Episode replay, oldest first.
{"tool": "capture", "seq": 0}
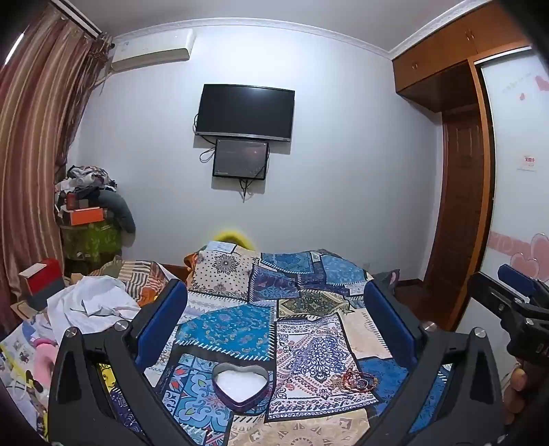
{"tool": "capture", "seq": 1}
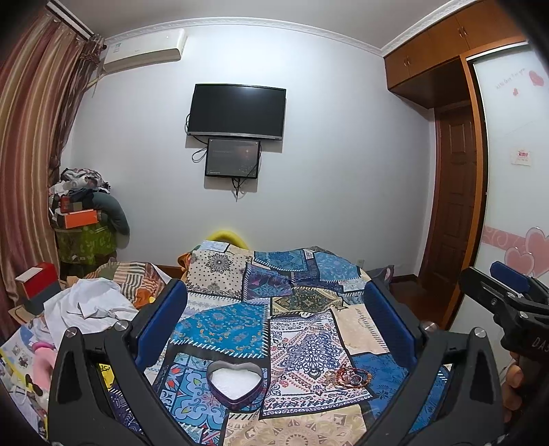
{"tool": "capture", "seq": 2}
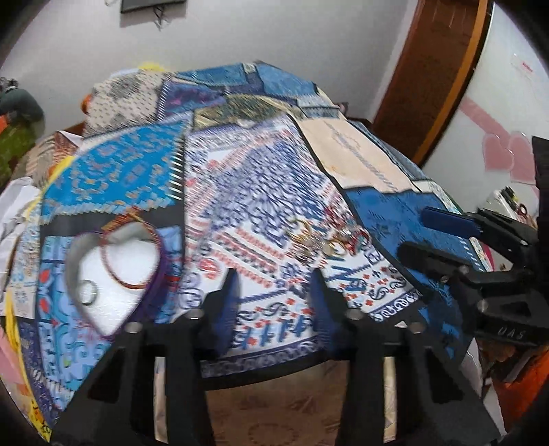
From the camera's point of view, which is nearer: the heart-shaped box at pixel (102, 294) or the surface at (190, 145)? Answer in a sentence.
Measured from the camera, the closer of the heart-shaped box at pixel (102, 294) and the surface at (190, 145) is the heart-shaped box at pixel (102, 294).
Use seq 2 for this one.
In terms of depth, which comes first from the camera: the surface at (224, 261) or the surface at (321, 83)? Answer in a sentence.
Depth-wise, of the surface at (224, 261) and the surface at (321, 83), the nearer is the surface at (224, 261).
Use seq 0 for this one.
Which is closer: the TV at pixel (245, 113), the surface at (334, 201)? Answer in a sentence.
In the comparison between the TV at pixel (245, 113) and the surface at (334, 201), the closer to the camera is the TV at pixel (245, 113).
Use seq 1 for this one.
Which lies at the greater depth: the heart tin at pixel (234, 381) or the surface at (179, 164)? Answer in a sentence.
Of the heart tin at pixel (234, 381) and the surface at (179, 164), the more remote from the camera is the surface at (179, 164).
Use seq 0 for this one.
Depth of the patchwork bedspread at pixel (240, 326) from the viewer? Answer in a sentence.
Along the camera's viewing axis, the patchwork bedspread at pixel (240, 326) is 0.47 metres out.
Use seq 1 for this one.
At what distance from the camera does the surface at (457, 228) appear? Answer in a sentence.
Relative to the camera, the surface at (457, 228) sits at a depth of 1.43 metres.
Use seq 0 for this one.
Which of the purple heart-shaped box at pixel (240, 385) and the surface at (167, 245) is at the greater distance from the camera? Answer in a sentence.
Between the purple heart-shaped box at pixel (240, 385) and the surface at (167, 245), the more distant from the lens is the surface at (167, 245).
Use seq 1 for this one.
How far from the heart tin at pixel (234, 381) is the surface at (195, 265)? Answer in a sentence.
The distance separating the surface at (195, 265) and the heart tin at pixel (234, 381) is roughly 0.56 metres.
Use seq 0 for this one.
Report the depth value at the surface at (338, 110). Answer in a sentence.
The surface at (338, 110) is at a depth of 1.58 metres.
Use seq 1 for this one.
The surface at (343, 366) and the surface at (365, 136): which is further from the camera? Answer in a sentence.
For the surface at (343, 366) versus the surface at (365, 136), the deeper object is the surface at (365, 136).
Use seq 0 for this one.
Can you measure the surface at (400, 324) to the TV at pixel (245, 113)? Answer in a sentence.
The segment joining the surface at (400, 324) and the TV at pixel (245, 113) has a length of 1.64 metres.
